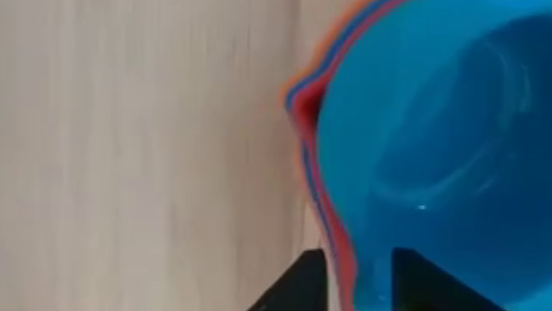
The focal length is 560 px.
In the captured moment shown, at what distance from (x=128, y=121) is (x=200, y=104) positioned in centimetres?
2.7

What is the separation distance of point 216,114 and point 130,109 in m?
0.031

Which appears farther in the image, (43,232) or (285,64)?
(43,232)

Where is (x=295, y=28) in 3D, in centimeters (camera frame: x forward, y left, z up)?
(18.7, -0.7, 4.2)

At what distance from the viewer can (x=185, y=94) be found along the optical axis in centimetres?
19.6

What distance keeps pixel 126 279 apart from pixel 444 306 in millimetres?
158

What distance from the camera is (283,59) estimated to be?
0.189 metres

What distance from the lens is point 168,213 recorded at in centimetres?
20.5

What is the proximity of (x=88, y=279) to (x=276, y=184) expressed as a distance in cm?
8.1

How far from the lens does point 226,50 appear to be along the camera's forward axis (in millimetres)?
192

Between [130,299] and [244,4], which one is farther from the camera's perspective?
[130,299]

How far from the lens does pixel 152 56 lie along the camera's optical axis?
196 millimetres

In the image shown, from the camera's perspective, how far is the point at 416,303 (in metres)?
0.082

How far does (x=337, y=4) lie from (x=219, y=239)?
0.091m

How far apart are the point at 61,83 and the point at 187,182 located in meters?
0.056

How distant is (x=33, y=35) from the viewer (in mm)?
202

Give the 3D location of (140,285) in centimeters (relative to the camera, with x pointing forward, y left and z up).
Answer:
(21.1, 5.0, -4.9)

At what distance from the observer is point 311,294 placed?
0.271 ft

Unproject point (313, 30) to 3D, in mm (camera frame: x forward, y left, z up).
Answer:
(186, -12, 41)

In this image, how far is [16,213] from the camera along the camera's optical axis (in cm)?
21.4
